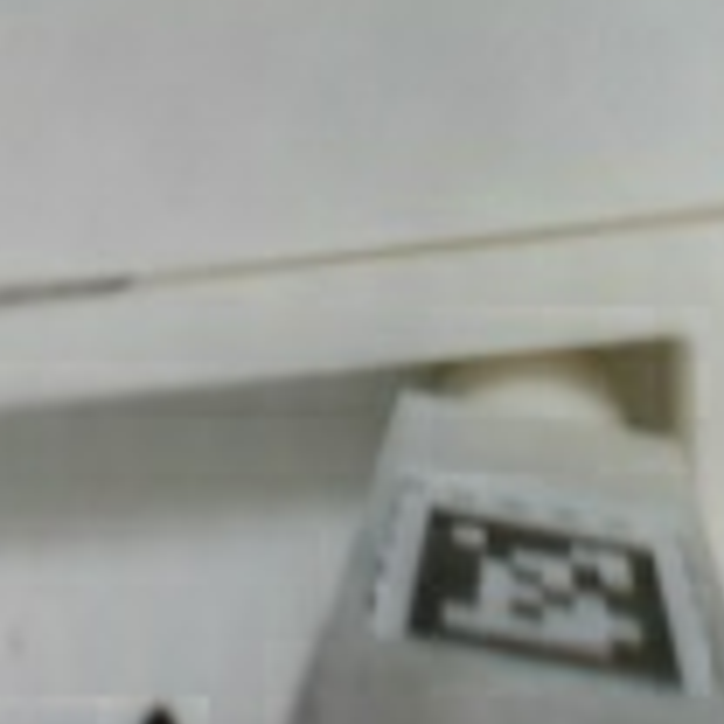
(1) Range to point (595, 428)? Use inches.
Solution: About 4.9 inches.
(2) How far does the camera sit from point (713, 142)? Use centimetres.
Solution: About 11.4 centimetres.
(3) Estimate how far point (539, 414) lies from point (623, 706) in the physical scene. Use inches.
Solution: About 1.9 inches.
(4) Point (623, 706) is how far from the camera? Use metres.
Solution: About 0.079 metres.
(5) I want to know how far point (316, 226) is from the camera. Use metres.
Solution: About 0.122 metres.
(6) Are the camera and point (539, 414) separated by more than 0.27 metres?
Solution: No.
